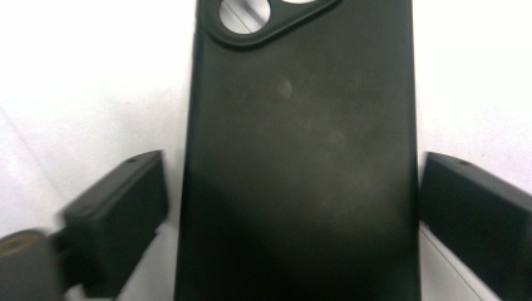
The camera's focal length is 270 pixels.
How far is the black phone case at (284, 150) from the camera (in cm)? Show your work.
Physical size ≈ 7.3 cm
Endpoints: (187, 150), (415, 150)
Size in the image = 415 − 187 = 228 px
Distance = focal length × physical size ÷ size in the image = 270 × 7.3 ÷ 228 = 8.6 cm
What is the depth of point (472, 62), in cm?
10.2
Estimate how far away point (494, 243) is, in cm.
6.3
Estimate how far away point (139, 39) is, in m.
0.103
